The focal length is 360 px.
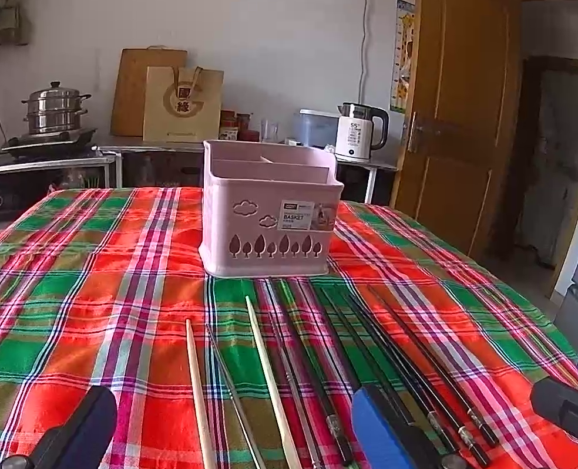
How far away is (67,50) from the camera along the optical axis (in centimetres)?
134.0

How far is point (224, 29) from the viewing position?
60.42 inches

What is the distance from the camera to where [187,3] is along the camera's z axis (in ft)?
4.733

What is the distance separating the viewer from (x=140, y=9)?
4.550ft

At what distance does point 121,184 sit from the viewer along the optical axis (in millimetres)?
1229

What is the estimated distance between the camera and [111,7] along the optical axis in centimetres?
133.9

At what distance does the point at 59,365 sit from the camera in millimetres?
213

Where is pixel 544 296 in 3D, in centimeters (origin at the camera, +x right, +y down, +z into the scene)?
(215.0, 39.9, 242.7)

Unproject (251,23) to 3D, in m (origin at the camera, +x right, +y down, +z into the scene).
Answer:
(-0.139, -1.049, 1.554)

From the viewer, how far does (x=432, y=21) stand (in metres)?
1.308

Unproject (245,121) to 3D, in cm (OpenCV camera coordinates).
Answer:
(-19.5, -54.9, 167.3)

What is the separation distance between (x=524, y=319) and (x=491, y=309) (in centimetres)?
5.0

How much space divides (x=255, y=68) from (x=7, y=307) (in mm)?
1635

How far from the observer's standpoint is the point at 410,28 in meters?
1.739

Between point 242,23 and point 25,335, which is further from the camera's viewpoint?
point 242,23

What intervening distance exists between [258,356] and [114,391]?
11.5 cm

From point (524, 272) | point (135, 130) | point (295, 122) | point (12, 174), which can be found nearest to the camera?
point (12, 174)

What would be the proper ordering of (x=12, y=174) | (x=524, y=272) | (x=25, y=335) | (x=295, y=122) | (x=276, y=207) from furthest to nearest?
(x=524, y=272) > (x=295, y=122) > (x=12, y=174) > (x=276, y=207) > (x=25, y=335)

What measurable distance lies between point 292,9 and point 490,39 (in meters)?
1.011

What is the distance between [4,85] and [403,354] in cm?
195.7

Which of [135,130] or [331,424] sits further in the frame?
[135,130]

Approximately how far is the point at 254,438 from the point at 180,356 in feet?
0.313

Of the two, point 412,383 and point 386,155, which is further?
point 386,155
